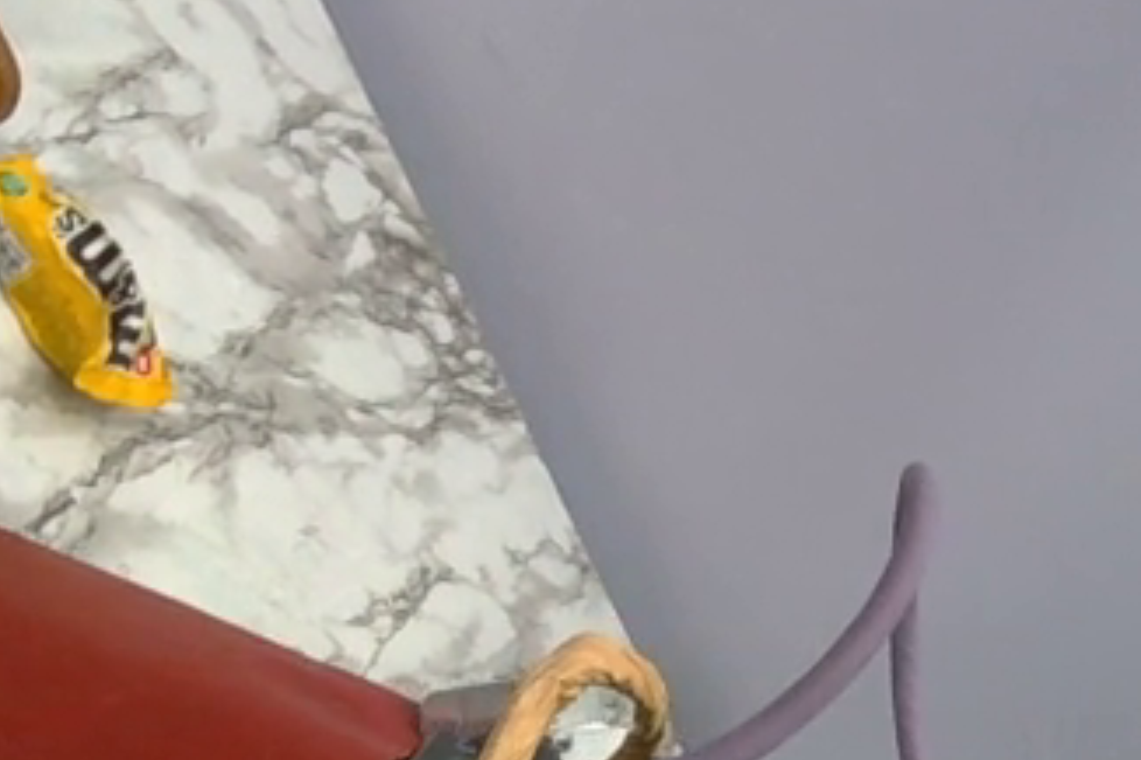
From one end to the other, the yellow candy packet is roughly 11.5 cm.
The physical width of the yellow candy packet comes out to 5.2 cm.
